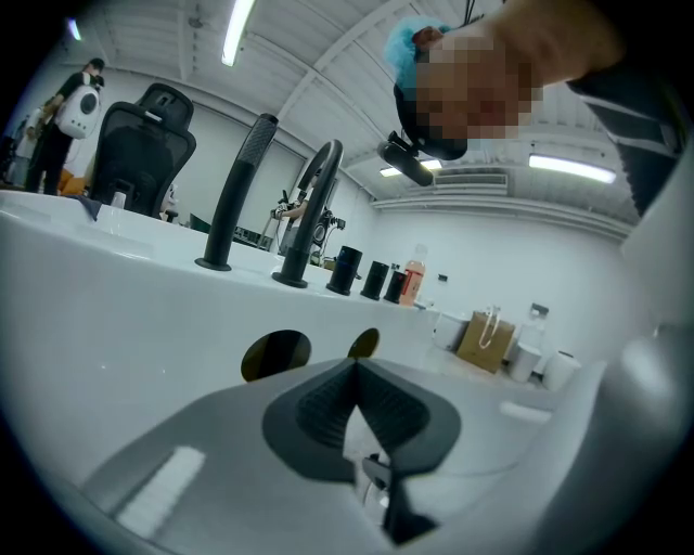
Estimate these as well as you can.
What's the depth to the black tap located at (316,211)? 22.4 centimetres.
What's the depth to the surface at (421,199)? 292.2 centimetres.
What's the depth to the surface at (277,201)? 277.2 centimetres.
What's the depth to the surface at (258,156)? 14.2 centimetres.
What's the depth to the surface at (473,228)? 252.2 centimetres.
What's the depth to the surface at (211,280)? 13.4 centimetres.
